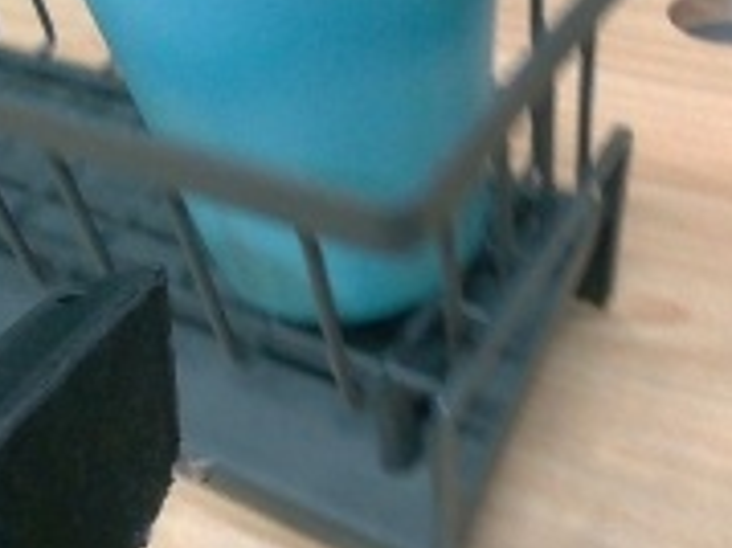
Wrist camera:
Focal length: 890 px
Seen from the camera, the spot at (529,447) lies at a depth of 8.0 in.
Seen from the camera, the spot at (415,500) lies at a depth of 7.1 in.
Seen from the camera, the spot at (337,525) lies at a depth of 7.2 in.
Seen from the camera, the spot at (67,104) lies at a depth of 10.6 in.
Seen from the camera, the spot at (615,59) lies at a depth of 12.5 in.
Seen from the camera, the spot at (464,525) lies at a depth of 7.1 in.
